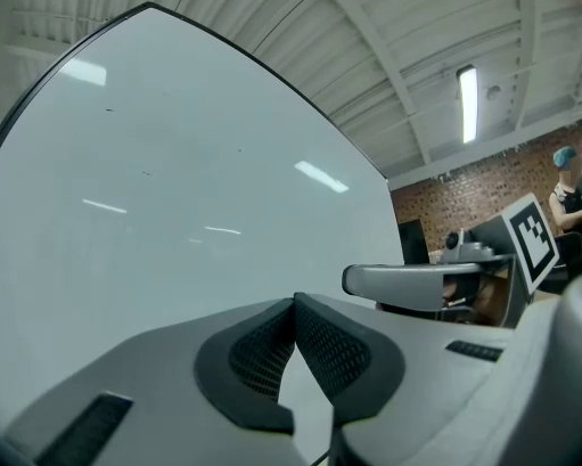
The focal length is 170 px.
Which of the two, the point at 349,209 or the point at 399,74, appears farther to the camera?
the point at 399,74

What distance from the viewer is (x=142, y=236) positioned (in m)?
0.125

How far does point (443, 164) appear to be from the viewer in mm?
2052

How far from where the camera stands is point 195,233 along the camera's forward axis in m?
0.161

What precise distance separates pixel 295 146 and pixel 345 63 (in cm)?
154.2

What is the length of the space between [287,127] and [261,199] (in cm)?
18.6

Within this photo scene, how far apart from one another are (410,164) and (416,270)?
320.6 centimetres

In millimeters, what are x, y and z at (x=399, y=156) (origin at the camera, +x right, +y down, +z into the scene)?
(1747, -1193, 2312)

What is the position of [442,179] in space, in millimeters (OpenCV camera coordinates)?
(2420, -792, 2113)

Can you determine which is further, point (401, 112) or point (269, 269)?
point (401, 112)

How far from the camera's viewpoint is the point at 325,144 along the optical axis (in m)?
0.405

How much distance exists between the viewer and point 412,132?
5.867 ft

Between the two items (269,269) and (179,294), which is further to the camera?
(269,269)

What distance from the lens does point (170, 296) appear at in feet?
0.441

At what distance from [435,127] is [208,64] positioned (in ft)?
8.707

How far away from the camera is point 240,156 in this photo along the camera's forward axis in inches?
8.44

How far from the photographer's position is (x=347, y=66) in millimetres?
1056

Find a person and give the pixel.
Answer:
[568,193]
